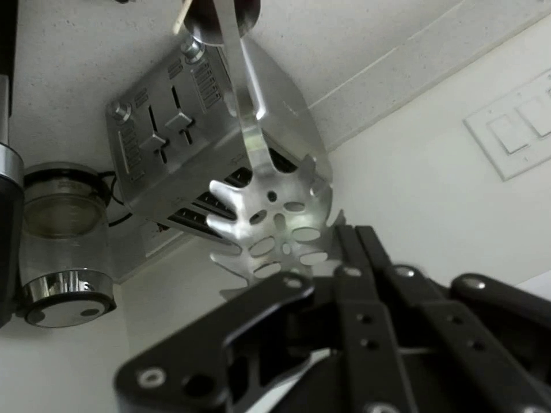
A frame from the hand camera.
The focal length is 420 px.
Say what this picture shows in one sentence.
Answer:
A black gripper is near a metal pasta server with toothed edges, in front of a silver toaster on a kitchen counter.
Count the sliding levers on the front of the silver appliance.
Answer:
Two levers
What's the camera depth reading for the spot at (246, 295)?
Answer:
Maybe 11.3 cm.
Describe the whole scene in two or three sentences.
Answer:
The view is tilted, showing a light speckled kitchen counter with a silver toaster and a glass and metal container that looks like a kettle. A slotted metal pasta server hangs in front of the toaster, close to the black gripper at the bottom. A white wall with a switch panel is on the right.
